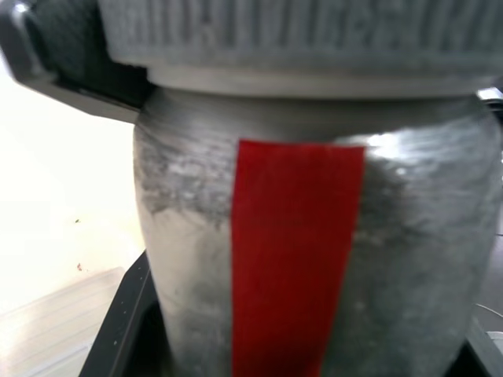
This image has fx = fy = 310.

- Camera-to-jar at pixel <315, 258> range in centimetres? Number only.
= 5.4
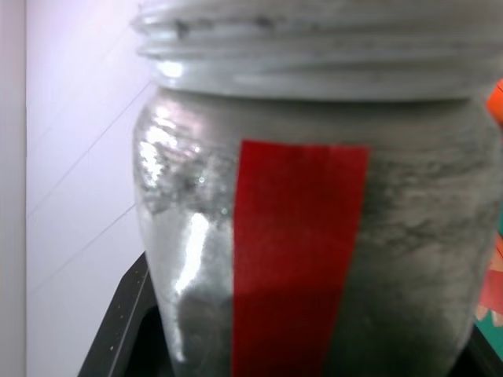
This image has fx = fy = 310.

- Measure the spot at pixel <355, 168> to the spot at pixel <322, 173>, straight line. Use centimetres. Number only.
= 0.7
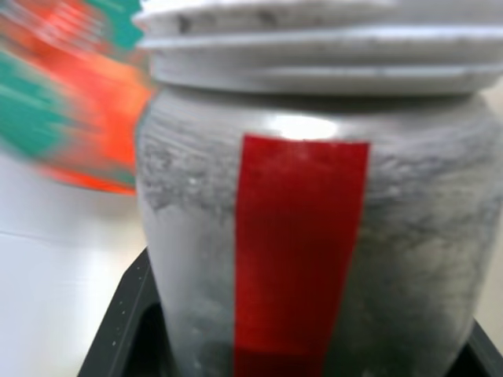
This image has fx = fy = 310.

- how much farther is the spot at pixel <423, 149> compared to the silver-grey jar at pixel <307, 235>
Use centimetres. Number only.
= 3.6
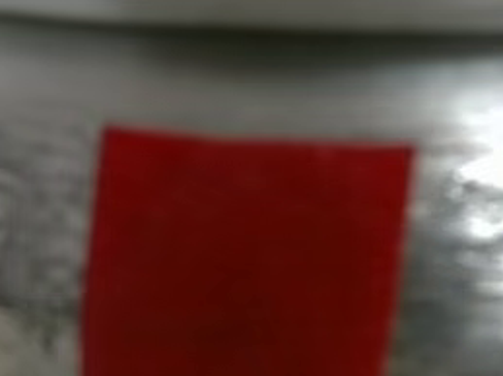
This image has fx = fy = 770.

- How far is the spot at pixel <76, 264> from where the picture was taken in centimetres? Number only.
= 7.3
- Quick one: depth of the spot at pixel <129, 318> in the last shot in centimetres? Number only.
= 6.4
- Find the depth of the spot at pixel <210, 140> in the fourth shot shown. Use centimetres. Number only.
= 8.9
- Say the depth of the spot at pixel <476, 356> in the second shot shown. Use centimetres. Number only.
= 6.4
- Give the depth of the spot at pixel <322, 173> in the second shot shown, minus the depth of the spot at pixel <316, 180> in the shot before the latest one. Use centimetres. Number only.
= -2.8
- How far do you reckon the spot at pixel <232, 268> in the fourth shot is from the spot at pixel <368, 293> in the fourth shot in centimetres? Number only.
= 1.3
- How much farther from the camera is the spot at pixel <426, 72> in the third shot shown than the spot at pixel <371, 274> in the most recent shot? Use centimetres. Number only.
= 2.8
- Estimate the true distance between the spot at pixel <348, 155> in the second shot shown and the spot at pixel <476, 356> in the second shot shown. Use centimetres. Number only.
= 5.4
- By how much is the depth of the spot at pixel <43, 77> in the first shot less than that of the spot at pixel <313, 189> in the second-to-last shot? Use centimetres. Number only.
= 2.6
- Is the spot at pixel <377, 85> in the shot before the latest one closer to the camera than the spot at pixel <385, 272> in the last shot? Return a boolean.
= false
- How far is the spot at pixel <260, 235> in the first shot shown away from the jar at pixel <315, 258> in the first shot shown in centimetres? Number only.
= 1.1
